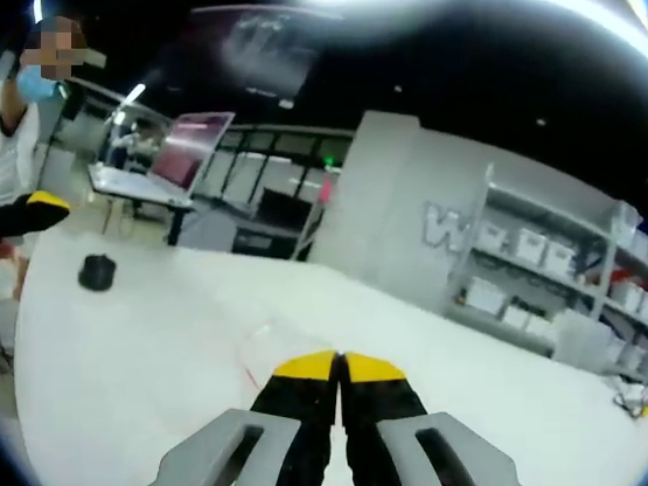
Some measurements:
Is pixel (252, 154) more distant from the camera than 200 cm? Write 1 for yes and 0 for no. 1
